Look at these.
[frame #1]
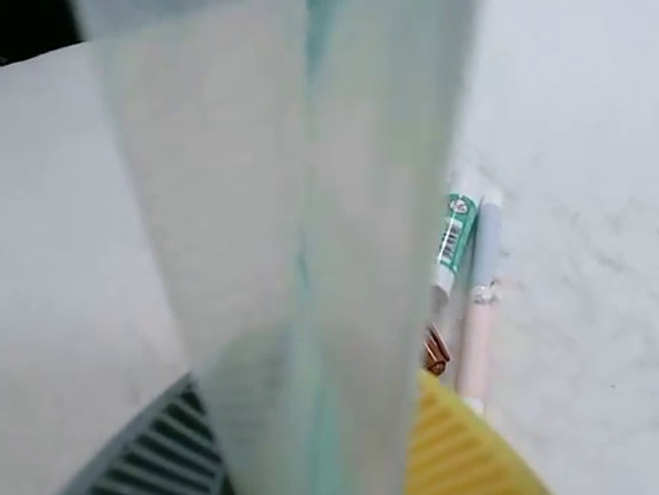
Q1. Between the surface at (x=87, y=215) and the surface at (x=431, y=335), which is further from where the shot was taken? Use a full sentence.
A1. In terms of distance to the camera, between the surface at (x=431, y=335) and the surface at (x=87, y=215) the larger belongs to the surface at (x=87, y=215).

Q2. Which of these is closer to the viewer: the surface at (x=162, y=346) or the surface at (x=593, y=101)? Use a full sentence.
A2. Of the surface at (x=162, y=346) and the surface at (x=593, y=101), nearest the camera position is the surface at (x=162, y=346).

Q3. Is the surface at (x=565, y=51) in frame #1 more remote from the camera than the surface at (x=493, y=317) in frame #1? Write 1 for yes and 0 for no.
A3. 1

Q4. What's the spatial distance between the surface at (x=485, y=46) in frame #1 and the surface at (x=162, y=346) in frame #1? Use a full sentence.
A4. distance from the surface at (x=485, y=46) in frame #1 to the surface at (x=162, y=346) in frame #1 is roughly 325 mm

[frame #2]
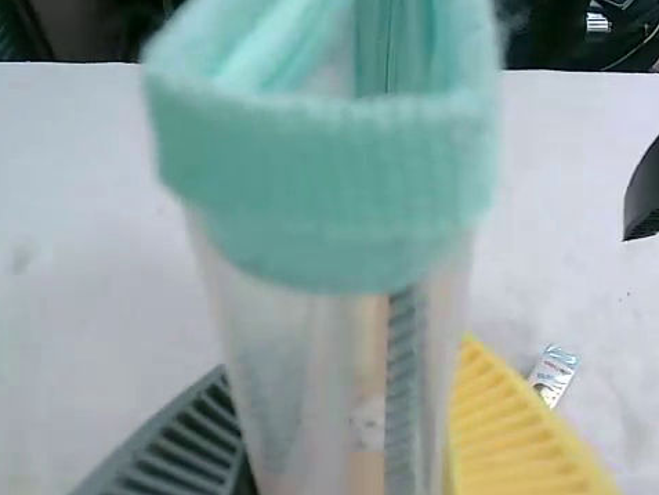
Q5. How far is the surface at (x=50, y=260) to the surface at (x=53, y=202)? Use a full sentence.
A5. The direct distance between the surface at (x=50, y=260) and the surface at (x=53, y=202) works out to 46 mm.

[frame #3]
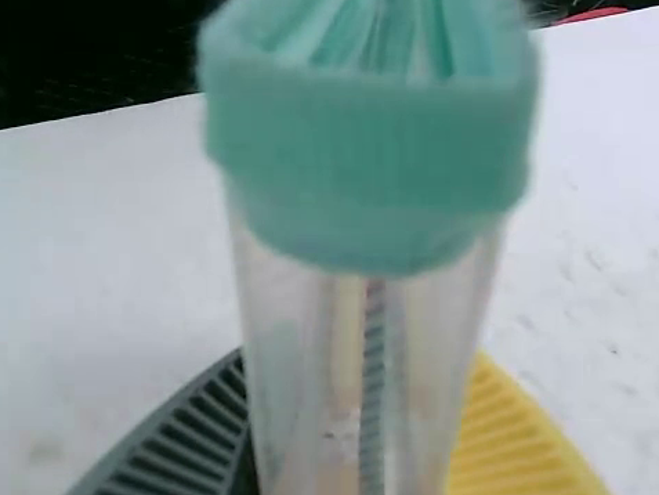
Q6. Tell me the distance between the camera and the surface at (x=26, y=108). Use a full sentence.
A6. In this image, the depth of the surface at (x=26, y=108) is roughly 766 mm.

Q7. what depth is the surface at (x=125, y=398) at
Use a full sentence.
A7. In camera coordinates, the surface at (x=125, y=398) has a depth of 282 mm.

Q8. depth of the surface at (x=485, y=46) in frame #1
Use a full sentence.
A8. The z-distance from the camera to the surface at (x=485, y=46) in frame #1 is 463 mm.

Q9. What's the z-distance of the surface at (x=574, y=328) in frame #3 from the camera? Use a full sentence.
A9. Seen from the camera, the surface at (x=574, y=328) in frame #3 lies at a depth of 311 mm.

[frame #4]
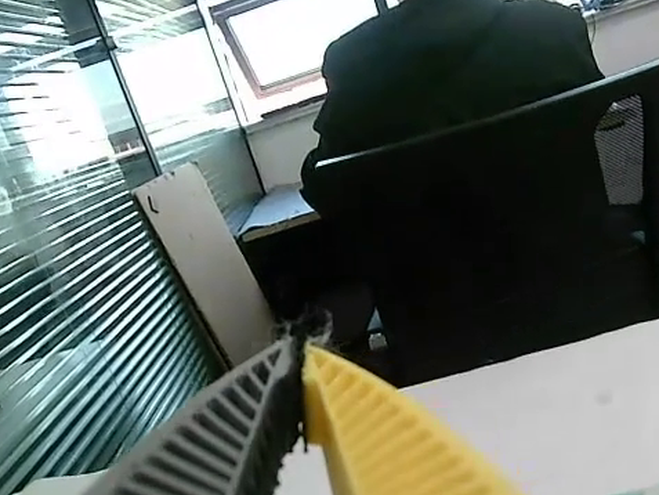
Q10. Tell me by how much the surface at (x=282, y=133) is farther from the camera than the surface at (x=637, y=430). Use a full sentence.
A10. Behind the surface at (x=637, y=430), at a greater camera distance, sits the surface at (x=282, y=133), by 1885 mm.

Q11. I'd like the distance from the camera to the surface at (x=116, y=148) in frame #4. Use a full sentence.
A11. The surface at (x=116, y=148) in frame #4 appears at a camera distance of 1281 mm.

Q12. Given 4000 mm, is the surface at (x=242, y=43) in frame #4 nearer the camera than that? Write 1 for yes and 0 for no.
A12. 1

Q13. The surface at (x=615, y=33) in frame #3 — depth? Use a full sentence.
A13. The depth of the surface at (x=615, y=33) in frame #3 is 571 mm.

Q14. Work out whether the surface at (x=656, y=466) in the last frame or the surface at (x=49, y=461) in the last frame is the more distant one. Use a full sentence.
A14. Of the surface at (x=656, y=466) in the last frame and the surface at (x=49, y=461) in the last frame, the more remote from the camera is the surface at (x=49, y=461) in the last frame.

